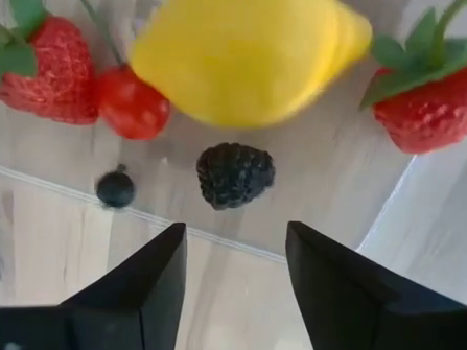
(1) If the blueberry is to end up where the blackberry is now, must it go right or left in the camera view?
Solution: Right
(2) In a sideways sweep starting at the far left edge of the camera view, does the gripper line up with the blueberry after or before its current spot?
Solution: Before
(3) If a laser pointer's dot moved from the blackberry to the small red fruit @ (135,102) on a screen displaying this picture, would it travel right or left?
Solution: Left
